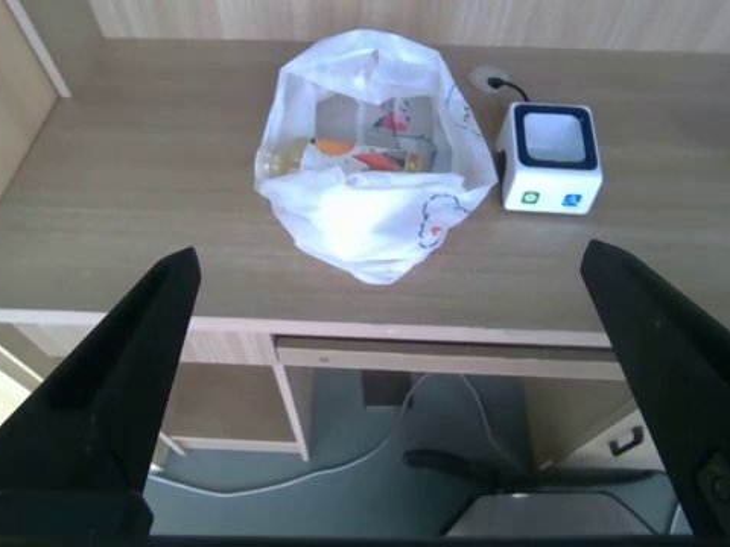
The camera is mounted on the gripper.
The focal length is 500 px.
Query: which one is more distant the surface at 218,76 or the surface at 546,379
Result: The surface at 546,379 is farther.
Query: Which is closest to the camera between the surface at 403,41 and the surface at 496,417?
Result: Closer: the surface at 403,41
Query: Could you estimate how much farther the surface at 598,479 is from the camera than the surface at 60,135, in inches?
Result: by 17.4 in
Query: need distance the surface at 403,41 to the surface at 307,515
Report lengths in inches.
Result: Straight line: 35.0 in.
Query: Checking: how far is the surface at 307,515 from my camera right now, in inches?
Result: I'd estimate 40.0 in.
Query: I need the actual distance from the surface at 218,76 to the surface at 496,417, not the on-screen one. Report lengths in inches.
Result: My estimate is 35.6 in.
